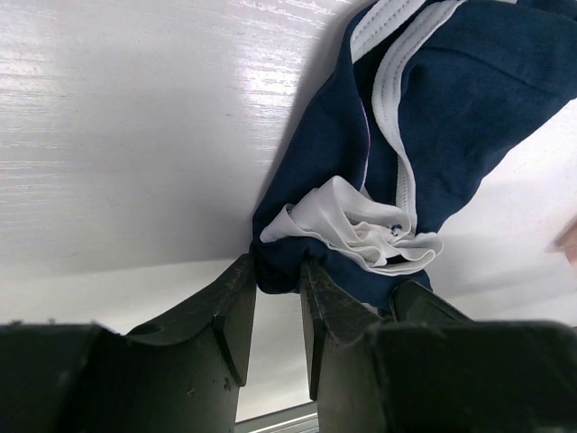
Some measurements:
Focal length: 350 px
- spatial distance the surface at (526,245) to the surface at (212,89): 9.6 inches.
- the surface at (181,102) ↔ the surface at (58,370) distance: 3.3 inches.
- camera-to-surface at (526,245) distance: 9.6 inches.
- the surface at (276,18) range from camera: 3.6 inches.
